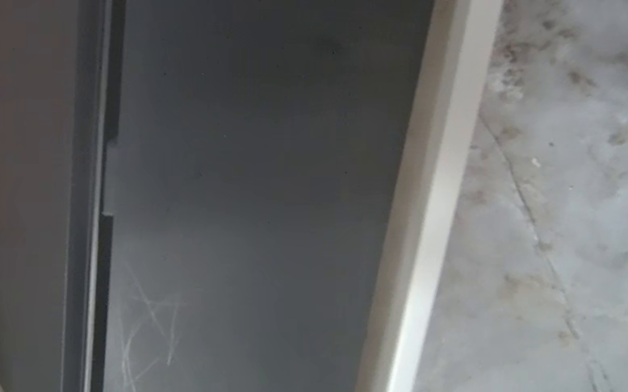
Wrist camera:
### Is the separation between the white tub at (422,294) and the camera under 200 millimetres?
Yes.

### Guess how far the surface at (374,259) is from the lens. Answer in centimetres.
About 13.7 centimetres.

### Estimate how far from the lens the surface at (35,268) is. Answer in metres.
About 0.156 metres.

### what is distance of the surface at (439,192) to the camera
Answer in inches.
About 4.7 inches.

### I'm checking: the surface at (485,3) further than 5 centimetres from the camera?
Yes.

